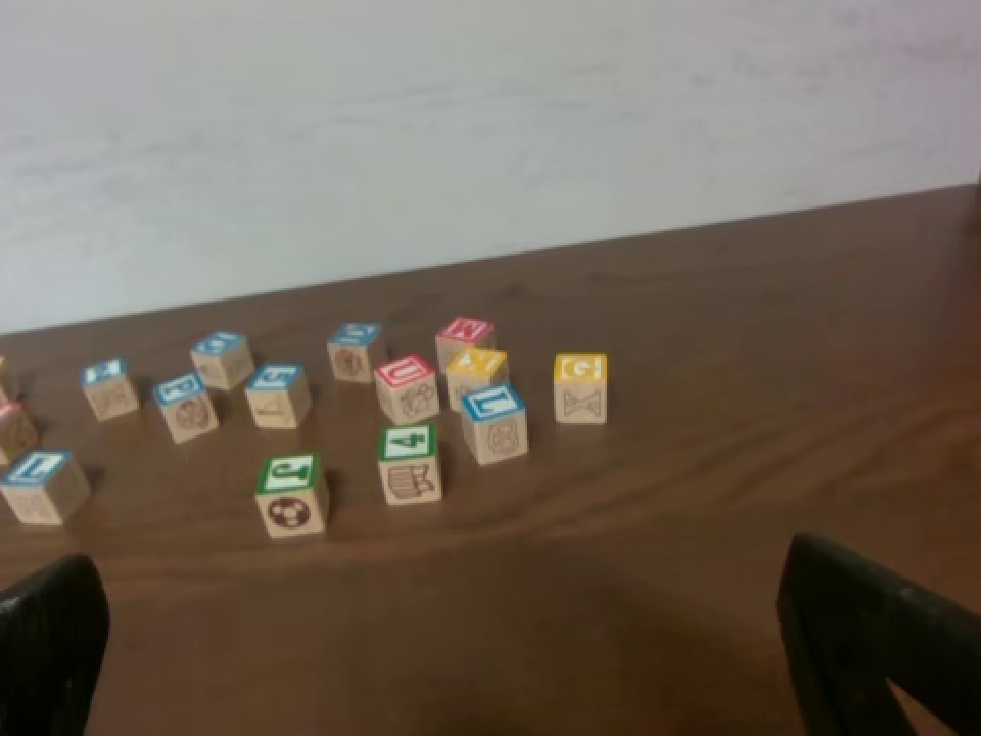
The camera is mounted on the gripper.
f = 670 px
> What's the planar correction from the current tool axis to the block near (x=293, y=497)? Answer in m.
0.069 m left; 0.127 m down
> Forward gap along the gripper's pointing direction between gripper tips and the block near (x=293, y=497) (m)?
0.202 m
